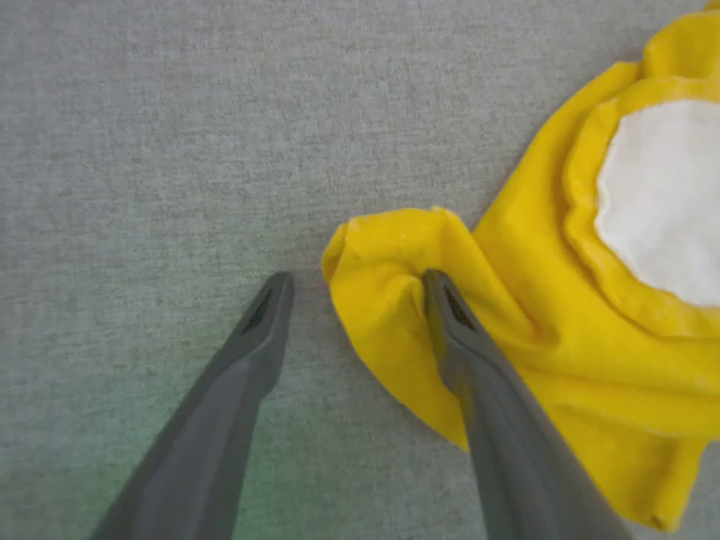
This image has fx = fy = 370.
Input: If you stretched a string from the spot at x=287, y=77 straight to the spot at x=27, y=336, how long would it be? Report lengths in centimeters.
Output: 10.4
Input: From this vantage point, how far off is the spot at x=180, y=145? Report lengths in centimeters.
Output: 10.3
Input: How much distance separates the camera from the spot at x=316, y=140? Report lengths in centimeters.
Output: 10.9
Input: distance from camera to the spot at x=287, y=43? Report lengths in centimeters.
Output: 11.1
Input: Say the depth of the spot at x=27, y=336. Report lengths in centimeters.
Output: 9.4
